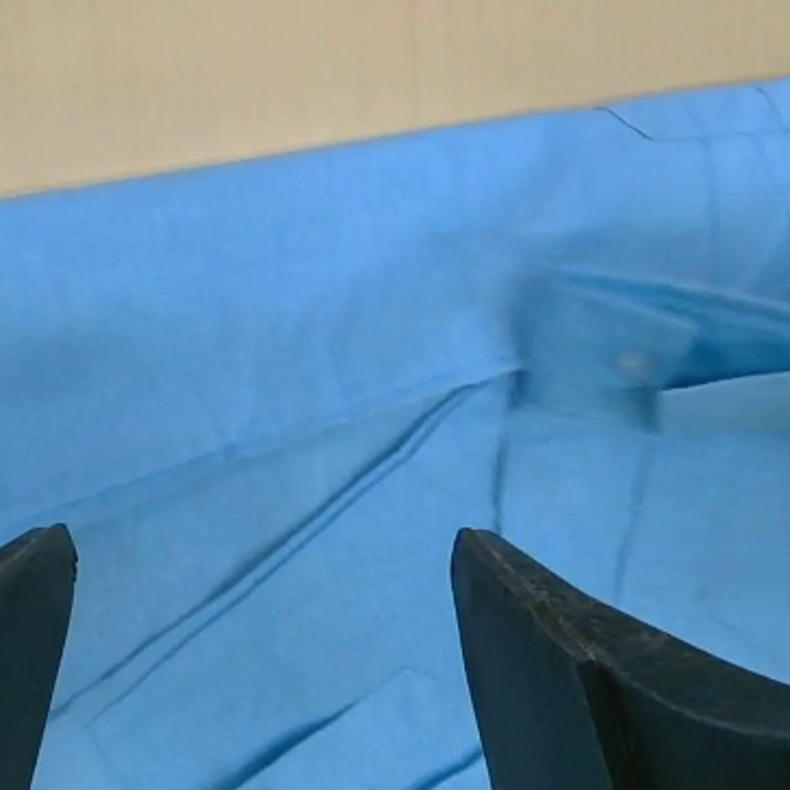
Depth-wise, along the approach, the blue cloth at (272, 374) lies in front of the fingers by 10 cm.
